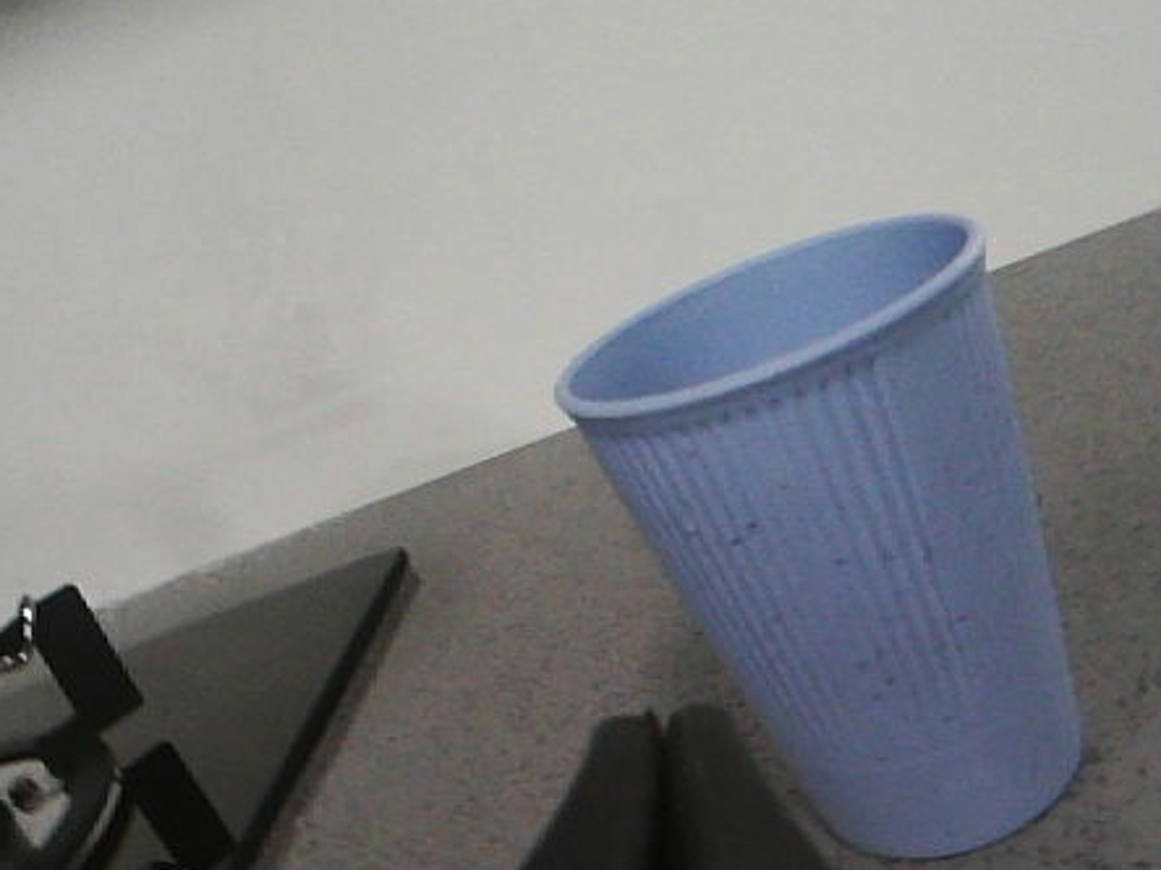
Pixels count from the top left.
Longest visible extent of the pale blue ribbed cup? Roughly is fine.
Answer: 0.12 metres
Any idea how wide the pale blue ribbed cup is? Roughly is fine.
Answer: 0.06 metres
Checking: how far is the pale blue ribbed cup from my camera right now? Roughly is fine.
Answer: 0.21 metres
